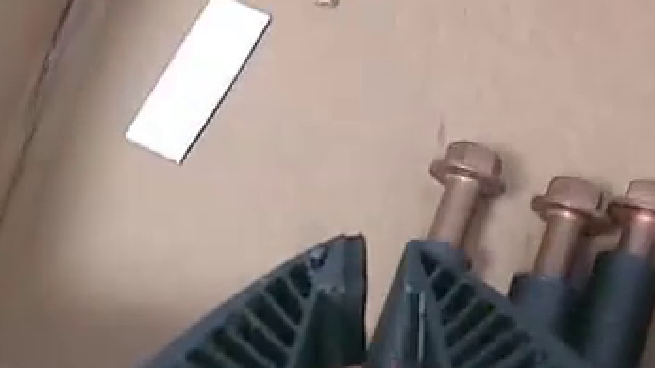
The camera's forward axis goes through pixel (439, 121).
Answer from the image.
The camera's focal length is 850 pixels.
Prompt: Determine the vector, in centimeters, from the camera's origin to the white label, with components along x forward, y left, z up.
Response: (24.0, 6.7, 1.3)

Prompt: Output the position of the copper bolt relative to the camera: x, y, z in centimeters, axes x forward, y left, z up.
Response: (22.4, -0.7, -1.8)

